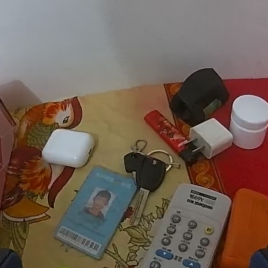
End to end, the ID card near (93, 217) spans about three inches.
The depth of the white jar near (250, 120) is ten inches.
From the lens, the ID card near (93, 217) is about eleven inches away.
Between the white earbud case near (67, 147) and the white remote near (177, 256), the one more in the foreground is the white remote.
